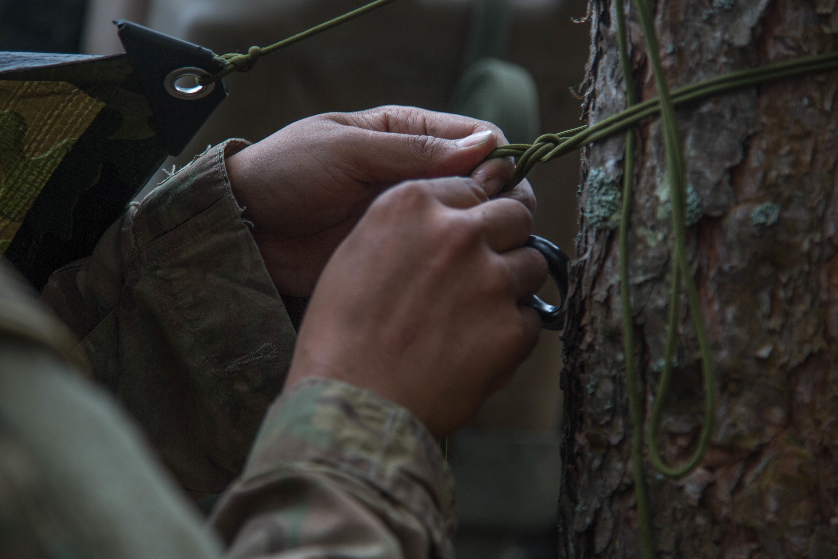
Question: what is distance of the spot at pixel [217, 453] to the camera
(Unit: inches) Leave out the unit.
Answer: 21.8

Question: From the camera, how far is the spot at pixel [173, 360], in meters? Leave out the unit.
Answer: 0.551

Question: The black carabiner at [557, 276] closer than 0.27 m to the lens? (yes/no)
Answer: No

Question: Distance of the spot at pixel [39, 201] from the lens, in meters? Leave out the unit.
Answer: 0.540

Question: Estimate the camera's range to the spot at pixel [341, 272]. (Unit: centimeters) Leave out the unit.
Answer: 40.6

